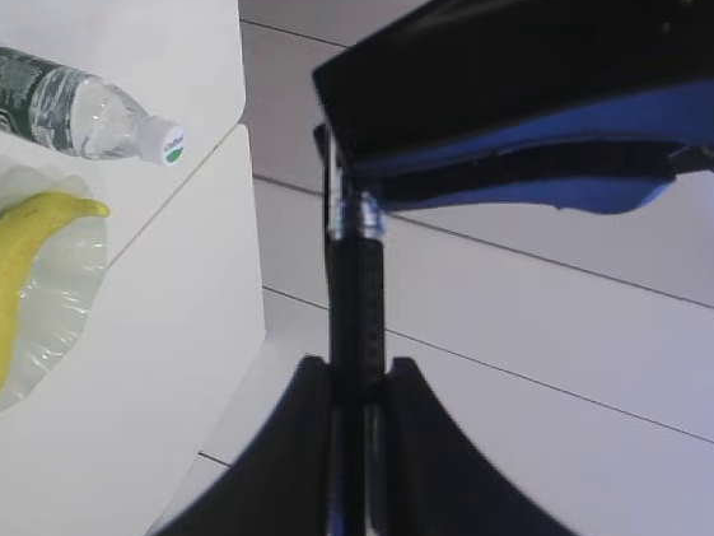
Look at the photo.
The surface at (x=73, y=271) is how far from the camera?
61.6 cm, roughly.
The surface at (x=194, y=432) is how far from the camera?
118.3 cm, roughly.
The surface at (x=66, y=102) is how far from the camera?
42.8 cm, roughly.
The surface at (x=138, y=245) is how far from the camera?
78.7 cm, roughly.
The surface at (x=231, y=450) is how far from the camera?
126.7 cm, roughly.
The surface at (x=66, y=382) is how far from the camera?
73.6 cm, roughly.
